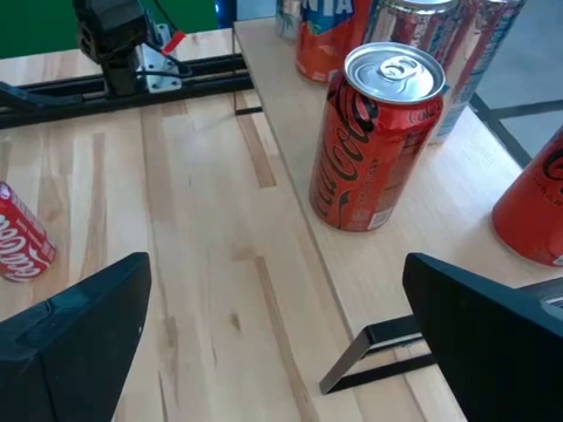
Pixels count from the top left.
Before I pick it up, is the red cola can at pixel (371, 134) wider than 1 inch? yep
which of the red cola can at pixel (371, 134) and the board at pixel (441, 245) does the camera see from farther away The more distant is the board.
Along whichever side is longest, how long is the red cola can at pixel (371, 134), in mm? Roughly 126 millimeters at its longest.
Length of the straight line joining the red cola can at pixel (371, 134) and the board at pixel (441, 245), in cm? My estimate is 12.8 centimeters.
